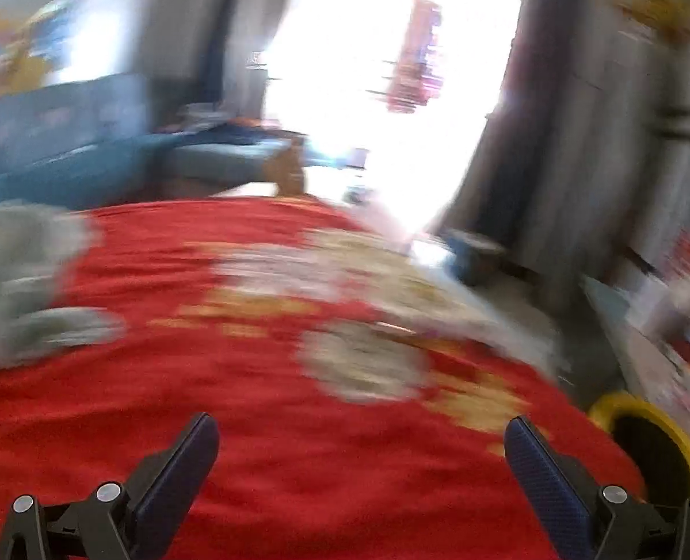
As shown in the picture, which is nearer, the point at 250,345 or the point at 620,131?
the point at 250,345

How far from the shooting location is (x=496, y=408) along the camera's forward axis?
0.978ft

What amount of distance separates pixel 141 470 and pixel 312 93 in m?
2.909

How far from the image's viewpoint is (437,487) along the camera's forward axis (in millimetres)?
215

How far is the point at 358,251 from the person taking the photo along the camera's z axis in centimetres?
55.1

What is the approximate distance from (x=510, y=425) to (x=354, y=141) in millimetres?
2673

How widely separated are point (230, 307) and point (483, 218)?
2007 mm

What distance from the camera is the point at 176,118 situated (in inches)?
98.52

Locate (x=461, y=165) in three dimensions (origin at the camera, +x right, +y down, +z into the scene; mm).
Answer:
(701, -718, 2020)

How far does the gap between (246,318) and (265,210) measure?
0.347 meters

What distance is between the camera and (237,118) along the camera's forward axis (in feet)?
7.919

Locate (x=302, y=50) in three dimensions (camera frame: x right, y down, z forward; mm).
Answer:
(-355, -1840, 2379)

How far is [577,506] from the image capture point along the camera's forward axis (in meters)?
0.055

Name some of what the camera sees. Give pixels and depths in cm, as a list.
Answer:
- yellow-rimmed round trash bin (653,449): 39.3 cm
- red flowered blanket (308,490): 20.0 cm

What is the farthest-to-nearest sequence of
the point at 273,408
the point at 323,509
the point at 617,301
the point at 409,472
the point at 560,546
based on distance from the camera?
1. the point at 617,301
2. the point at 273,408
3. the point at 409,472
4. the point at 323,509
5. the point at 560,546

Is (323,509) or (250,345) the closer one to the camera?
(323,509)

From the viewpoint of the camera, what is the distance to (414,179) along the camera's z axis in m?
2.793

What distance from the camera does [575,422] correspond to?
290 mm
